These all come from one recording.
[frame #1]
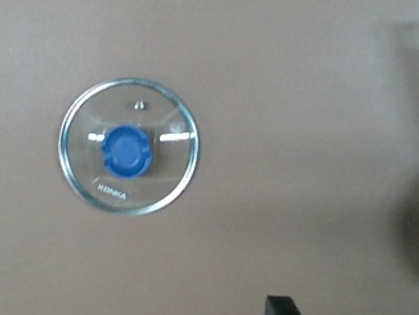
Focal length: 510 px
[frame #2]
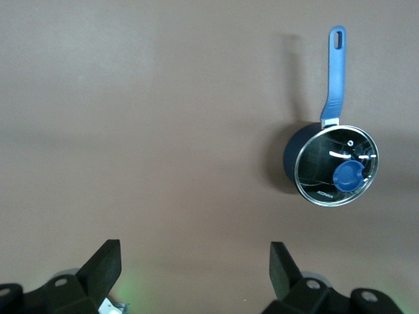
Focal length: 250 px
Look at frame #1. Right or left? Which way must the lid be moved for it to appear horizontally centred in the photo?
right

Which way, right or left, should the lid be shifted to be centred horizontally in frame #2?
left

